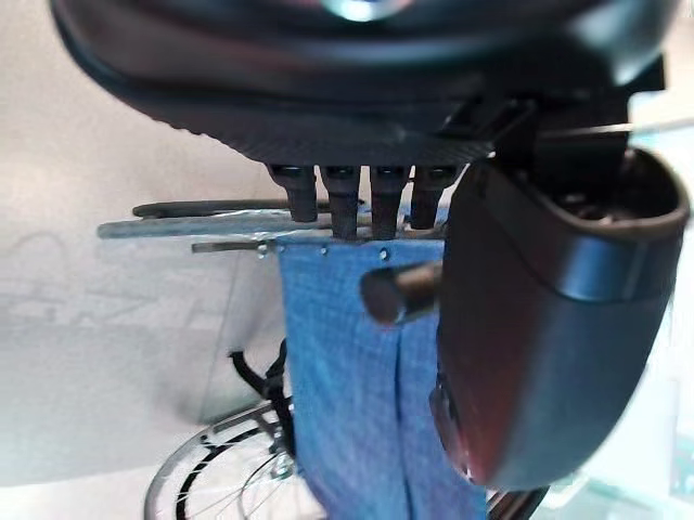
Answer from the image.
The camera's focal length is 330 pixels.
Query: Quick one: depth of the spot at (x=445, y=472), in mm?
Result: 306 millimeters.
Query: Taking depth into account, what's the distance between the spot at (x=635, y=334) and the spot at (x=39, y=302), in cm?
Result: 86.6 centimeters.
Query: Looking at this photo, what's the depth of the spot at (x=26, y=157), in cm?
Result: 56.7 centimeters.
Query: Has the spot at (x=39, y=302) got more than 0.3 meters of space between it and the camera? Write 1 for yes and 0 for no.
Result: 1
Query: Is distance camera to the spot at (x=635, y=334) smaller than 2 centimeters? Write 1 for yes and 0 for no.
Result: 0
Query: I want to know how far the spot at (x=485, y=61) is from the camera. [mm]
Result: 48 millimeters.
